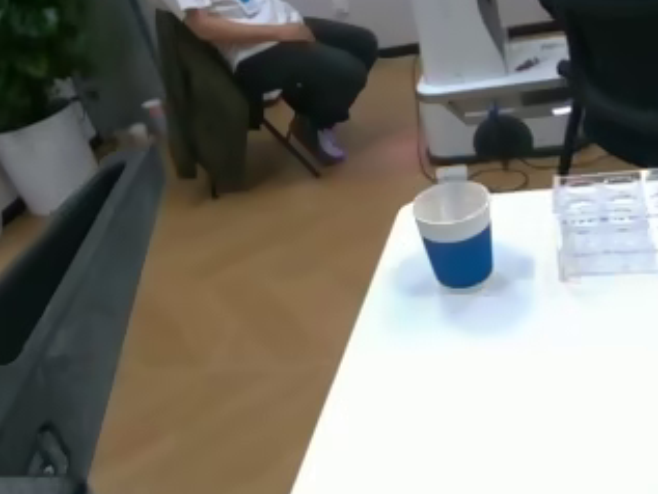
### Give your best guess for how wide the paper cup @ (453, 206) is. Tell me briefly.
In reality, the paper cup @ (453, 206) is 2.6 in wide.

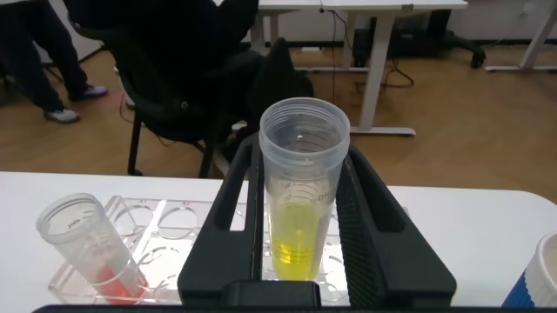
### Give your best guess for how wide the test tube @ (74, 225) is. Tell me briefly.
In reality, the test tube @ (74, 225) is 1.2 in wide.

